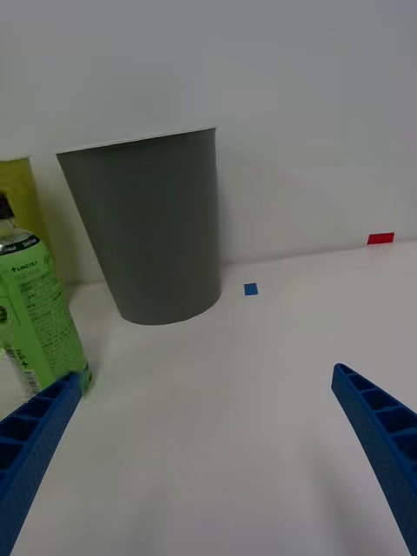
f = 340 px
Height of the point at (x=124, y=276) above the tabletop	0.07 m
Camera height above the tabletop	0.23 m
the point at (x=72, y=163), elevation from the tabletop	0.21 m
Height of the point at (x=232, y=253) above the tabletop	0.02 m
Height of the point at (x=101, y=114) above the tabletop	0.27 m
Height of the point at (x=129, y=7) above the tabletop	0.39 m
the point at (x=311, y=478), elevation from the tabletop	0.00 m
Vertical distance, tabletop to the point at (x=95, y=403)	0.00 m
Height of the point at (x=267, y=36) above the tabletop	0.33 m
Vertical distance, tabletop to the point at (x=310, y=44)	0.32 m
